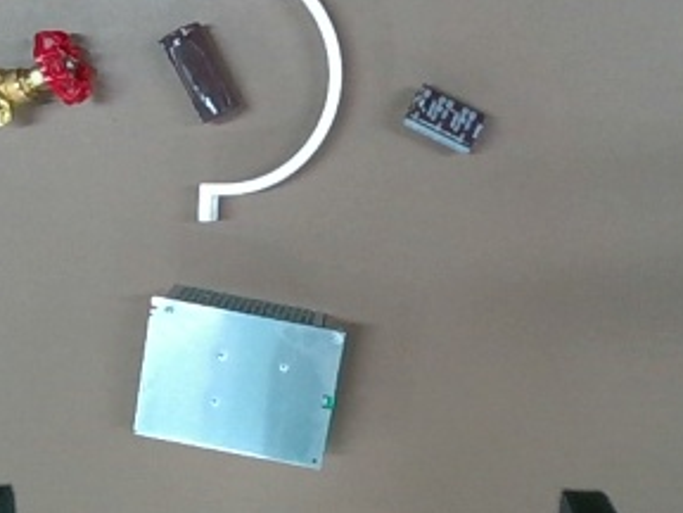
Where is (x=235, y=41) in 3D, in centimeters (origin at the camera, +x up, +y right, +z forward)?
(14.4, -7.1, 60.9)

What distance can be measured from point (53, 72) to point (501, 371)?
0.362 meters

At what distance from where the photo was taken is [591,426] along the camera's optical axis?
65.5cm

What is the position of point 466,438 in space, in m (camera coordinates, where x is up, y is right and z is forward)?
(-0.127, 0.088, 0.661)

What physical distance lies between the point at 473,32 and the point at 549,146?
0.301 ft

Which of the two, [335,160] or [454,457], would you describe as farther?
[454,457]

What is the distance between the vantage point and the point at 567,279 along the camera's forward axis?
0.633 metres

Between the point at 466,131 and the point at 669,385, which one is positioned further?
the point at 669,385

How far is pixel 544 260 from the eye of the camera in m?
0.631

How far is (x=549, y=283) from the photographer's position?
0.634 m

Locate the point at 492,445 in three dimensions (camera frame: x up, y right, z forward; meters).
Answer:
(-0.133, 0.107, 0.662)

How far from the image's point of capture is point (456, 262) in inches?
24.97

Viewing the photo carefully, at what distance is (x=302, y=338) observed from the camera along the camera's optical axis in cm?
61.3

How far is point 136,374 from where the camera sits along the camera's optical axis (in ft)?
2.179

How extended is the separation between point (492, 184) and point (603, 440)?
20.0 centimetres

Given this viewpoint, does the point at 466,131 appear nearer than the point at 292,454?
Yes

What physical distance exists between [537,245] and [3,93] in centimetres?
36.9

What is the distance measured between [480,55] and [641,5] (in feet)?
0.360

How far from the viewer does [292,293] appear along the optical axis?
64.5 centimetres

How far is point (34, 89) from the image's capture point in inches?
23.64

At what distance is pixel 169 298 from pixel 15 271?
124mm
